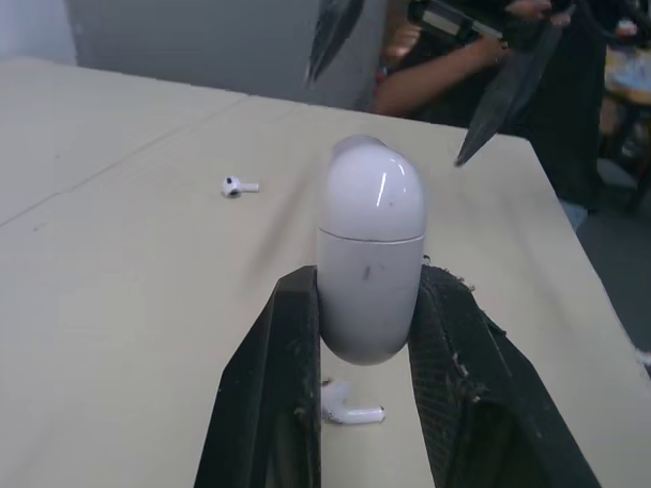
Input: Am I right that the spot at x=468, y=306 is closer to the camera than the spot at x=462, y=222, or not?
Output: Yes
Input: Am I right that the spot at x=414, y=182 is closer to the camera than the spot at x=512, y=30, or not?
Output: Yes
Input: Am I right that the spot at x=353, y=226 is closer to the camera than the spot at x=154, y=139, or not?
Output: Yes
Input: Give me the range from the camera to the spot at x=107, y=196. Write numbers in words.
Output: Thirty-two centimetres
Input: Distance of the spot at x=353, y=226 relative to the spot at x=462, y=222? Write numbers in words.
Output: Twenty-eight centimetres
